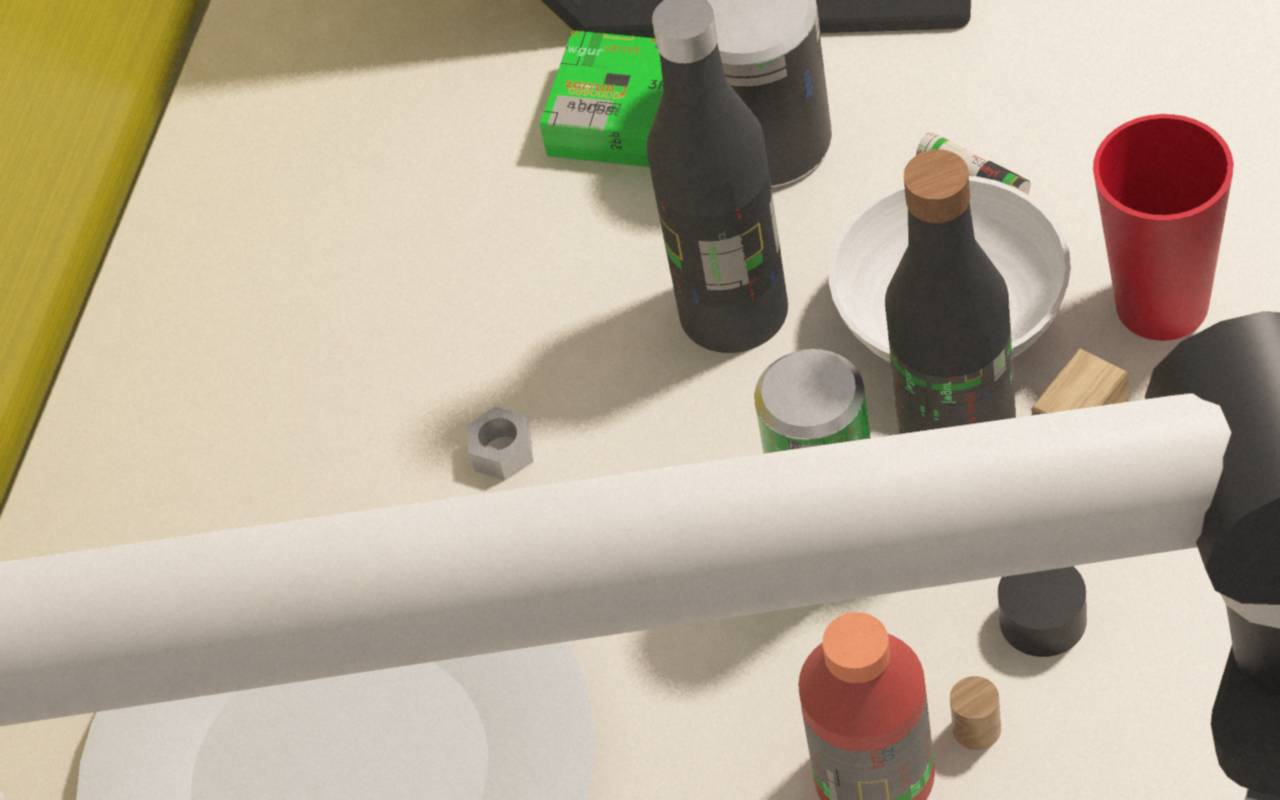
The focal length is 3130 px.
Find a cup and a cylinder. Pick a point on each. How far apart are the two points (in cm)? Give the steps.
Cup: pixel (1163, 248), depth: about 157.5 cm
Cylinder: pixel (975, 712), depth: about 149.7 cm
Difference across the image: about 24.8 cm
Depth difference = 157.5 - 149.7 = 7.8 cm
Straight-line distance = sqrt(difference across the image^2 + depth difference^2) = sqrt(24.8^2 + 7.8^2) = 26.0 cm
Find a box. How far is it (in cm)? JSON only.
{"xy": [603, 99], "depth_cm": 176.4}
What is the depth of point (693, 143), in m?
1.559
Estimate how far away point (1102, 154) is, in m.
1.587
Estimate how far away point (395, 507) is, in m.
1.090
